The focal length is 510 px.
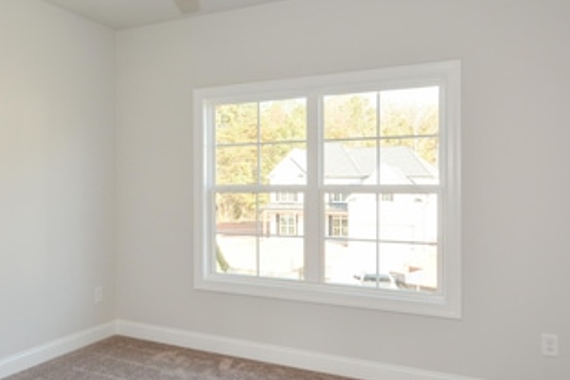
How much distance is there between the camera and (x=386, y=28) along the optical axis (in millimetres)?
3750

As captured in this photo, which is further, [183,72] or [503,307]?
[183,72]

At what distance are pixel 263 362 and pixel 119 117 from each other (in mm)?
2467

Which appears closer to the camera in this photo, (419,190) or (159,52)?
(419,190)

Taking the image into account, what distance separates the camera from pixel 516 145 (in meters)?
3.49

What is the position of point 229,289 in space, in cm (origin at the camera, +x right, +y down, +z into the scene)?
(-47, 81, 410)

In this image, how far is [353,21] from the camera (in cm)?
383

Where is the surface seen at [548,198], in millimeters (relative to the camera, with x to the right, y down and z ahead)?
(1524, 59, 3419)

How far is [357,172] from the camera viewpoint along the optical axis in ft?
12.7

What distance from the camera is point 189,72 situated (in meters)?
4.27

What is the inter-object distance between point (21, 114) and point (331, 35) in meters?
2.34

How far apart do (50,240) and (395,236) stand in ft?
8.47

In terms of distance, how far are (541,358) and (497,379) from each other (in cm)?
28

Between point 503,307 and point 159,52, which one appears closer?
point 503,307

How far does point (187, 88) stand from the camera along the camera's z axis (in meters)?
4.28

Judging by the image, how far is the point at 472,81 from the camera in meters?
3.57

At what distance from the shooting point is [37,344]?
358cm

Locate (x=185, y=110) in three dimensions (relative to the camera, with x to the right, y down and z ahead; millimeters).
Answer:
(-858, -672, 4278)

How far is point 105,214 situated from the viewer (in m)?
4.36

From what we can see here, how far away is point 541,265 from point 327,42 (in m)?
2.01

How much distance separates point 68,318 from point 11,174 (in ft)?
4.24
